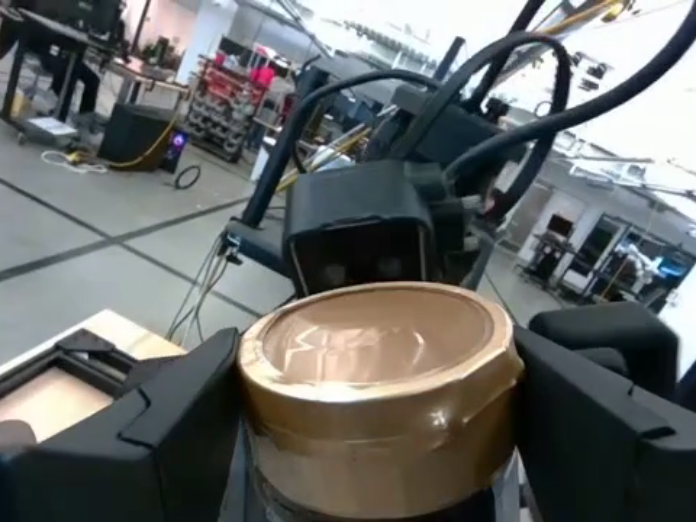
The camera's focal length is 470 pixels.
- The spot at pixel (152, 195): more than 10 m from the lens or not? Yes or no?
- no
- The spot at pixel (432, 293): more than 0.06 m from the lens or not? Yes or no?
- yes
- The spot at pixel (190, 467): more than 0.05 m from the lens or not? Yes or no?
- yes
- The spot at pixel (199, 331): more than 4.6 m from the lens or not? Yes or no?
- no
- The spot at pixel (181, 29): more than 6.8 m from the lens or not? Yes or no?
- no
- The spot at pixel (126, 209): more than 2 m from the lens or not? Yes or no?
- yes
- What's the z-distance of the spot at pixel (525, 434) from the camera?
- approx. 0.09 m
